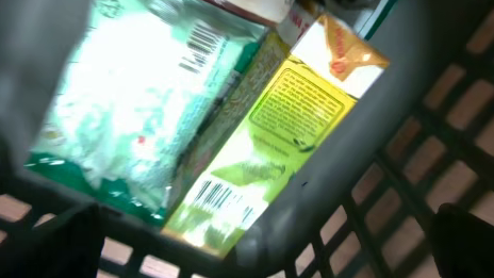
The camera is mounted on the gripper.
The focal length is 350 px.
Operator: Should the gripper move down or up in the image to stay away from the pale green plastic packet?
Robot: Down
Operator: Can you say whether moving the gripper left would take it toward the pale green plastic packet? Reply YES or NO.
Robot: YES
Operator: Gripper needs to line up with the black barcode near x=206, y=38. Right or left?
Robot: Left
